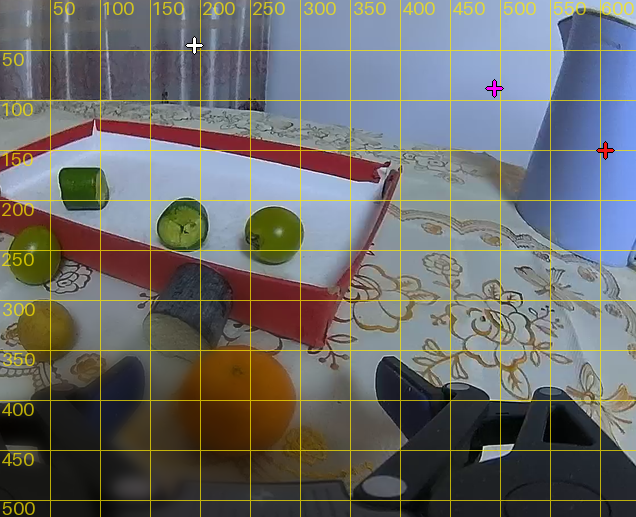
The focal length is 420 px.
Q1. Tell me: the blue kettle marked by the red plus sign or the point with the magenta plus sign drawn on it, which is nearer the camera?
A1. Between the point with the magenta plus sign drawn on it and the blue kettle marked by the red plus sign, the nearer to the camera turns out to be the blue kettle marked by the red plus sign.

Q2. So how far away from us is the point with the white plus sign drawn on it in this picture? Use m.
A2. The estimated depth of the point with the white plus sign drawn on it from the camera is 1.069 metres.

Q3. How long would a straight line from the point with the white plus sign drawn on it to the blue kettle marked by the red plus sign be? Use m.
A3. Measured in 3D, the distance from the point with the white plus sign drawn on it to the blue kettle marked by the red plus sign is 1.095 metres.

